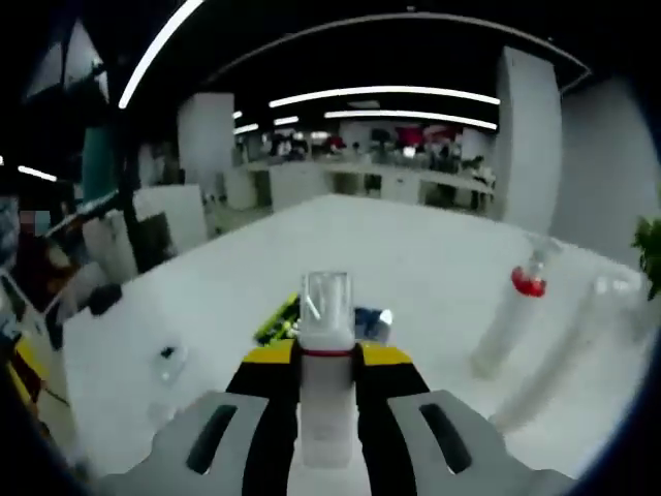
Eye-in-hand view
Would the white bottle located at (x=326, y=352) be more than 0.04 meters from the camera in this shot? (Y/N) Y
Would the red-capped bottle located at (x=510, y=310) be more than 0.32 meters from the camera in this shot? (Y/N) N
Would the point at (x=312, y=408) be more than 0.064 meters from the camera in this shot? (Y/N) Y
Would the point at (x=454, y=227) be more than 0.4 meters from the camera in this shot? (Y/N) Y
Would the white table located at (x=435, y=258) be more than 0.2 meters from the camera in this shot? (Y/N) Y
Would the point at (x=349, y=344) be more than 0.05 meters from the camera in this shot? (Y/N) Y
